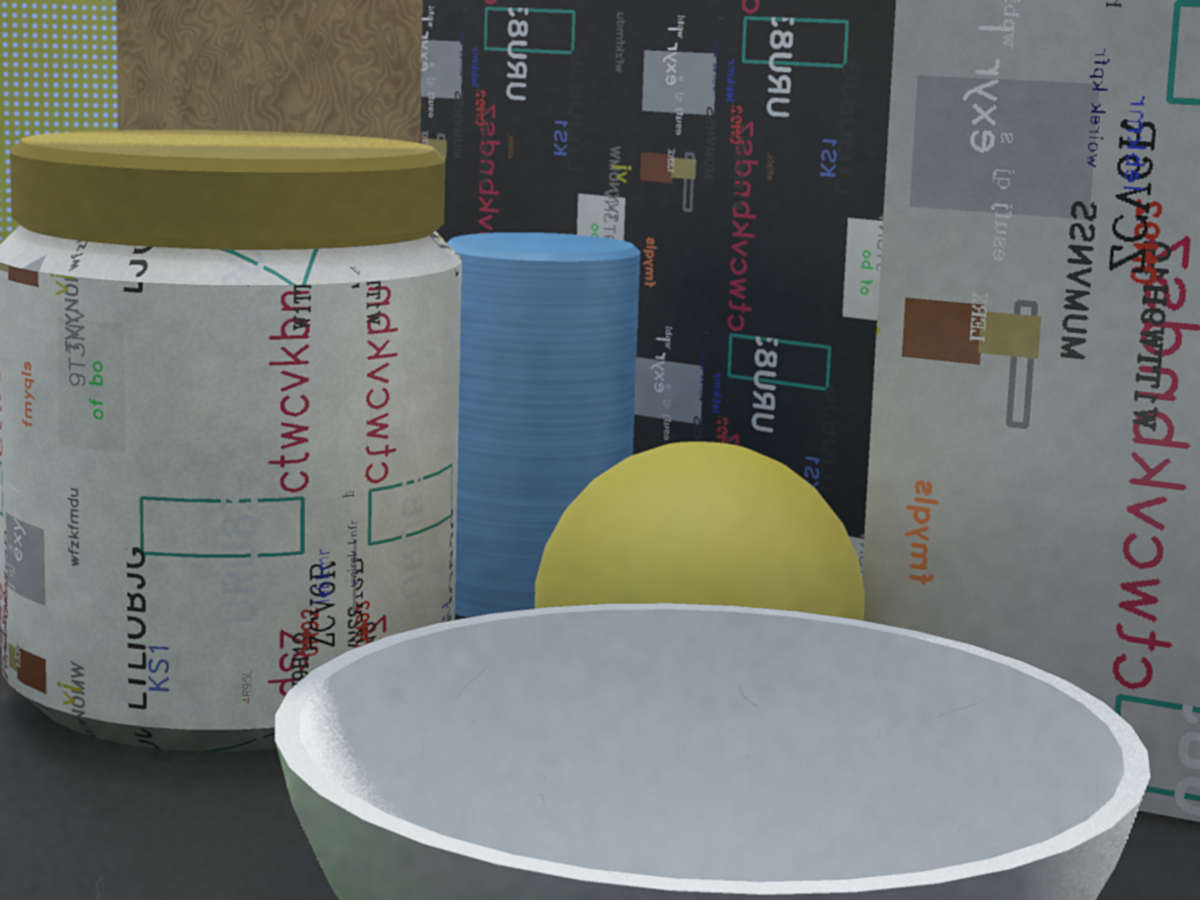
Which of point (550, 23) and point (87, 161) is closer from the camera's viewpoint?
point (87, 161)

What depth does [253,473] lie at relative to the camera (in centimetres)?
35.9

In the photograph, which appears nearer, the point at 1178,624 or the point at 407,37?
the point at 1178,624

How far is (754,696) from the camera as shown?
32.3 centimetres

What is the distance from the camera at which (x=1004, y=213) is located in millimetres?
352

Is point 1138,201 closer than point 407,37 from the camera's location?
Yes

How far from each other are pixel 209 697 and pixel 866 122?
19.1 cm

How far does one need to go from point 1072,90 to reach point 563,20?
0.596 ft

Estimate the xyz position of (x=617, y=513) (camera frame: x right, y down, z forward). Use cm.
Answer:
(0.3, 1.0, 35.2)

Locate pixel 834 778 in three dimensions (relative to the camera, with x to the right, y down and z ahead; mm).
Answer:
(34, 48, 316)

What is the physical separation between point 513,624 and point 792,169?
186mm

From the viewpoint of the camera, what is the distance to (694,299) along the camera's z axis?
0.492 meters

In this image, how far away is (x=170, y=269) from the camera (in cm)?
35.3

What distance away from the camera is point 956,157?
1.161ft

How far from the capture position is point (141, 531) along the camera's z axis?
36.1 centimetres

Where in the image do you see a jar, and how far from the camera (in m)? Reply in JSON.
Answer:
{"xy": [220, 421], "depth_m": 0.357}

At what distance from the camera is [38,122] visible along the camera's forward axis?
2860mm

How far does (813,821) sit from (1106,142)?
117mm
